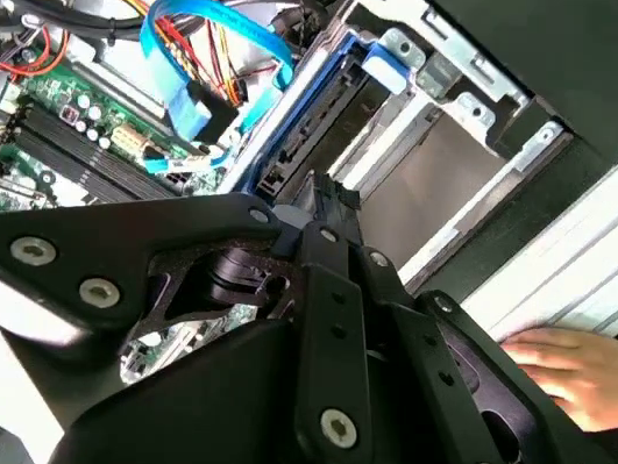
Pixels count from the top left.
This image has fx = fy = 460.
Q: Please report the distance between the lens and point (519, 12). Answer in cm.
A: Approx. 14.2 cm
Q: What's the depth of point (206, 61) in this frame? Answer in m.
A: Approx. 0.256 m
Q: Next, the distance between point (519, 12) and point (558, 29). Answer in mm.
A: Approx. 14 mm
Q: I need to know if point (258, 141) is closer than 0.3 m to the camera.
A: Yes
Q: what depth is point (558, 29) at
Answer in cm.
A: Approx. 14.5 cm
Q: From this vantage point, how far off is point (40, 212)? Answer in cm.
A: Approx. 7.6 cm
